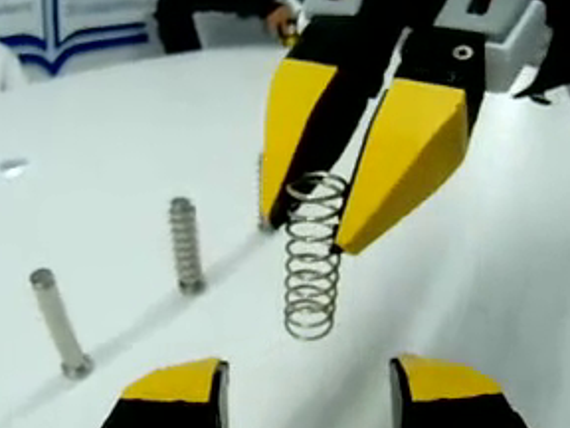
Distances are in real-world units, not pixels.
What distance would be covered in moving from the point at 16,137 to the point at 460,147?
591 mm

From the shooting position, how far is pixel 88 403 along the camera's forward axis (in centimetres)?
16.5

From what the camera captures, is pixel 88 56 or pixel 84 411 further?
pixel 88 56

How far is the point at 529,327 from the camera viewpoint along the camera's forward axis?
8.11 inches

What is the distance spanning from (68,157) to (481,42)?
1.481ft

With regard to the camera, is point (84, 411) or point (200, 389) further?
point (84, 411)

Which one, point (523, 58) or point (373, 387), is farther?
point (373, 387)

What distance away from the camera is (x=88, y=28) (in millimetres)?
2037

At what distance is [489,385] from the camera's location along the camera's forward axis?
3.30 inches

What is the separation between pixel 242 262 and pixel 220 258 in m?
0.015

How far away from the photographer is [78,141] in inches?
18.98

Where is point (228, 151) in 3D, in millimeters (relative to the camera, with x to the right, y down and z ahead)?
(-62, -68, 453)

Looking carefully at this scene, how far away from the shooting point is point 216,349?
0.668 ft

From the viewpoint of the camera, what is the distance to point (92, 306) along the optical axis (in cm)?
22.5

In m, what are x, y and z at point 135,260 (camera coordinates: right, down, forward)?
(-0.100, 0.033, 0.269)

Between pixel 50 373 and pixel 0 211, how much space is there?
0.213 m

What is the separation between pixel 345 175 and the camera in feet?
1.323

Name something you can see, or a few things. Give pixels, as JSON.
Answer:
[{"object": "spring", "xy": [311, 256]}]
